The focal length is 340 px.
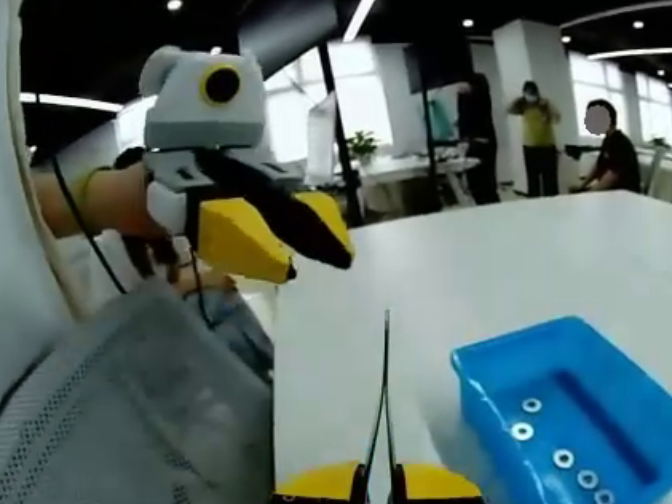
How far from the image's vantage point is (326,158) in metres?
0.894

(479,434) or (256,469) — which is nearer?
(479,434)

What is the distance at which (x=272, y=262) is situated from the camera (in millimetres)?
125

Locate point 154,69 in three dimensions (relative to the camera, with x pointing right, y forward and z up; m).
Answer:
(-0.118, 0.169, 0.120)

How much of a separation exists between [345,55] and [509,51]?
6.872 feet

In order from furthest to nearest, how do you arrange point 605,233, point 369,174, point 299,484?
point 369,174
point 605,233
point 299,484

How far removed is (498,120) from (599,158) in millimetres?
2712

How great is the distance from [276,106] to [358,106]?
1051 millimetres

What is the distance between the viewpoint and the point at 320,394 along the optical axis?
288 millimetres

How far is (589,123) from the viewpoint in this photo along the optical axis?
66.25 inches

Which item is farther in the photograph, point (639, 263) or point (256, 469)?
point (639, 263)

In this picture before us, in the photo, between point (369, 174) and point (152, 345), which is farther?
point (369, 174)

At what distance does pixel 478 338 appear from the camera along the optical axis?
1.036 feet

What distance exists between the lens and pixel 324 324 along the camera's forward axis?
409mm

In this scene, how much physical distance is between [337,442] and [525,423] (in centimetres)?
14.6

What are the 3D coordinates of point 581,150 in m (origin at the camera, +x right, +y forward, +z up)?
(2.383, 2.610, 1.123)

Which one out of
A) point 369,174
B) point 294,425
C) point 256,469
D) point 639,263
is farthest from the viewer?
point 369,174

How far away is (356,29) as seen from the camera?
3.547 meters

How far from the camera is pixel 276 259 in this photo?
123 millimetres

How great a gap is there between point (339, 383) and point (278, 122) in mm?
4321

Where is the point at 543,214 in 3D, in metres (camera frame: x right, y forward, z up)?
(0.488, 0.693, 0.105)

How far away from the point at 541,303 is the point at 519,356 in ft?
0.518

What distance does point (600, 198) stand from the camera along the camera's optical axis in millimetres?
774
